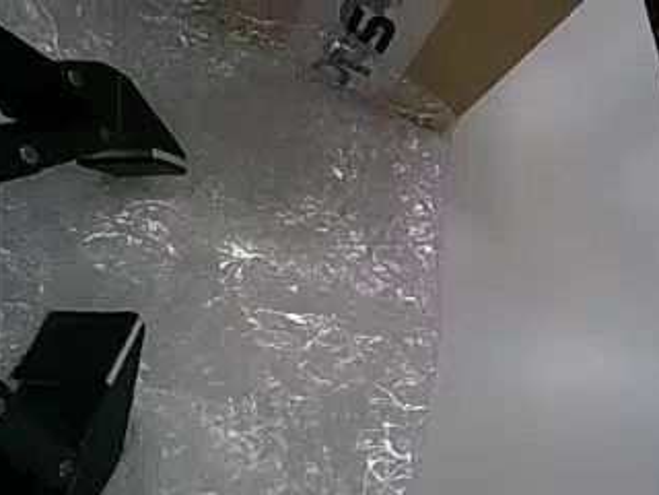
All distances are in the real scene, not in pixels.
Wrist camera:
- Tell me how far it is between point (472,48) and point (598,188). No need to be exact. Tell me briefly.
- About 17 centimetres.
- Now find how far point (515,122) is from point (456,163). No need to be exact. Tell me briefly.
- Estimated: 8 centimetres.
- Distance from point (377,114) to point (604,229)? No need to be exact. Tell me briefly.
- Somewhere around 20 centimetres.
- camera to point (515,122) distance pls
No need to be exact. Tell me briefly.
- Looks like 30 centimetres.
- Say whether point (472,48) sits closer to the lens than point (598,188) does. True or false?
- true
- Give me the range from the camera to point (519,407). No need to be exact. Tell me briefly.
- Looks like 22 centimetres.
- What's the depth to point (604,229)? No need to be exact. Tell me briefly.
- About 31 centimetres from the camera.
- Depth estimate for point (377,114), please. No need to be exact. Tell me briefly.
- 25 centimetres.
